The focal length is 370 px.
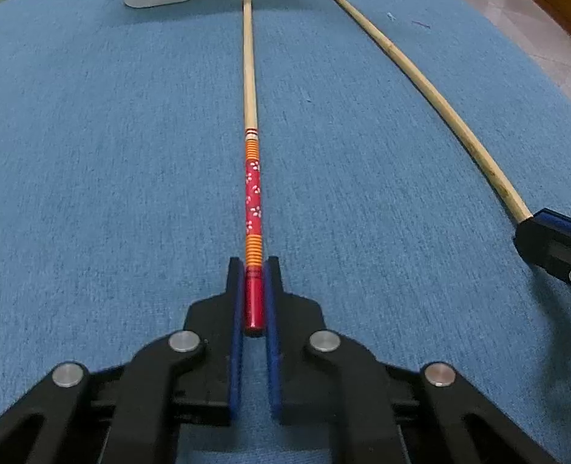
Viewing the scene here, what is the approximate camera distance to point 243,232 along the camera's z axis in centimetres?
13.9

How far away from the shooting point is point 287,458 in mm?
98

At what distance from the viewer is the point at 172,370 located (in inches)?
2.81

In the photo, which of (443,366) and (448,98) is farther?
(448,98)

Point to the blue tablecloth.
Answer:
(39, 178)

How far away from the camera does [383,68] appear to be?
0.201 meters

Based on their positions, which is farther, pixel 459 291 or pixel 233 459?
pixel 459 291

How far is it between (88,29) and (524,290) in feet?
1.018

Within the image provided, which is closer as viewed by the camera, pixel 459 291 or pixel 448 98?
pixel 459 291

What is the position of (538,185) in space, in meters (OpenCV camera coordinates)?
(0.132, -0.019, 0.160)

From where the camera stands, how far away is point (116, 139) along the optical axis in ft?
0.523

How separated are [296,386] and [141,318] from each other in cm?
6.8

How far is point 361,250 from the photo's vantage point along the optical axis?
5.40 inches

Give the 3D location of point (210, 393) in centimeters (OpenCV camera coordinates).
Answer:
(-1.4, 3.3, 7.1)

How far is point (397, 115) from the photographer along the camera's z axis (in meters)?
0.179

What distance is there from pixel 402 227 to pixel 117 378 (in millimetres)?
114

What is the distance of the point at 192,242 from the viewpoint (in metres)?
0.135

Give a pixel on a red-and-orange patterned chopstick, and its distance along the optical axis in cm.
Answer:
(251, 147), 15.6 cm

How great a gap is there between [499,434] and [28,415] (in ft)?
0.286
